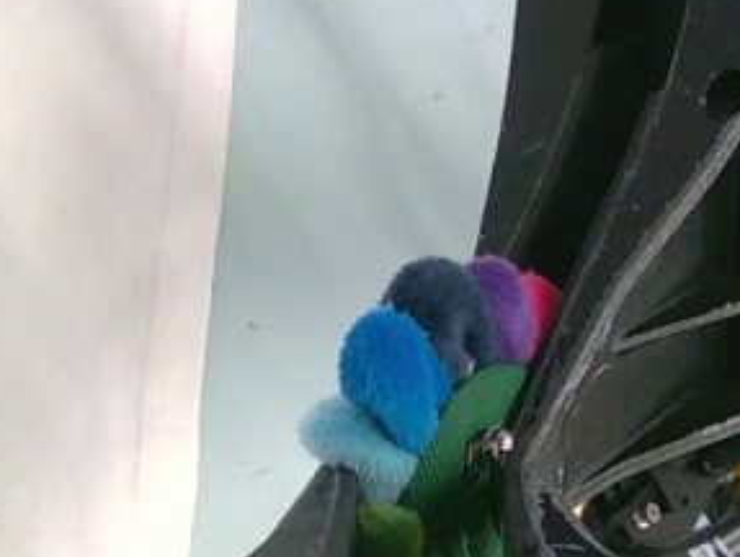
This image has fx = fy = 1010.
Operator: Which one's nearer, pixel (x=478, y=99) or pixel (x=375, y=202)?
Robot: pixel (x=375, y=202)
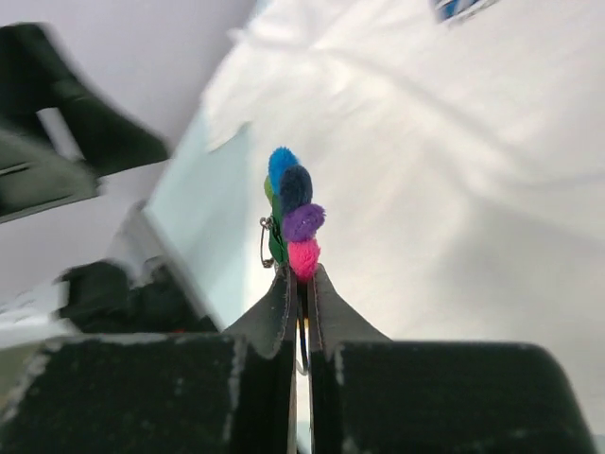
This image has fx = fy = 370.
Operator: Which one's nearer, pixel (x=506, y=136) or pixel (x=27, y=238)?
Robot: pixel (x=506, y=136)
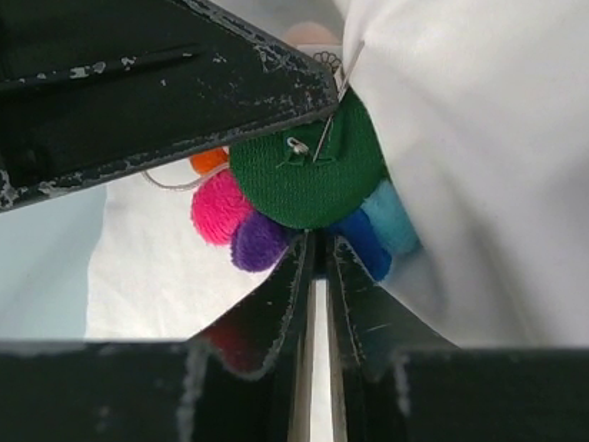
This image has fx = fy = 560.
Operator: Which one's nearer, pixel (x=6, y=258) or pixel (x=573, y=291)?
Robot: pixel (x=573, y=291)
